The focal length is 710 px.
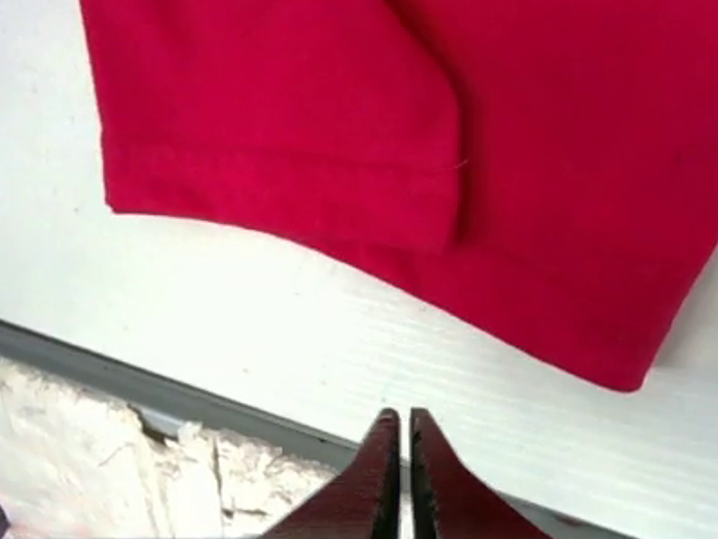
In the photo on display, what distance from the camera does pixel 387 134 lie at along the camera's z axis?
0.636 feet

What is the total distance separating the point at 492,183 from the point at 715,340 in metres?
0.069

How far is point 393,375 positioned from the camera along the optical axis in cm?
22.7

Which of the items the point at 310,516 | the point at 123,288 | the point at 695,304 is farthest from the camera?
the point at 123,288

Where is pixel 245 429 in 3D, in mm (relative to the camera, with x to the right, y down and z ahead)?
(-43, 61, 272)

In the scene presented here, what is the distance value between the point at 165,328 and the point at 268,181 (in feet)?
0.288

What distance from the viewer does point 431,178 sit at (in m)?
0.193

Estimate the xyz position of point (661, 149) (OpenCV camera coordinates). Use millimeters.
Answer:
(69, -28, 160)

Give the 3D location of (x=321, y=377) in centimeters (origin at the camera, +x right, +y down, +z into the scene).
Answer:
(-1.3, 3.7, 24.4)

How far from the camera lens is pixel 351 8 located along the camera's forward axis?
0.186 meters

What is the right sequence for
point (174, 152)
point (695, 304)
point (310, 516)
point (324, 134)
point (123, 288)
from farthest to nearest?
point (123, 288) → point (174, 152) → point (324, 134) → point (695, 304) → point (310, 516)

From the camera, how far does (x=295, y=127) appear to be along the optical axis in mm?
207

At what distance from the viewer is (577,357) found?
0.618 feet

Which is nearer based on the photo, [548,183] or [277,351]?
[548,183]

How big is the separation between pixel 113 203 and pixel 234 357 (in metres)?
0.067

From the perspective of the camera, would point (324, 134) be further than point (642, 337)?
Yes

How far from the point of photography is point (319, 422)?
25.2 centimetres

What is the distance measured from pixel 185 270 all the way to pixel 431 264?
0.324 ft

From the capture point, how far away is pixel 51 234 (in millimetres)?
288

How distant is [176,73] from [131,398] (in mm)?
143

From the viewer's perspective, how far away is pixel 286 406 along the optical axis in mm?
258

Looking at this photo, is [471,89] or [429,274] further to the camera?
[429,274]

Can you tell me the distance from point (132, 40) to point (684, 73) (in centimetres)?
15.7
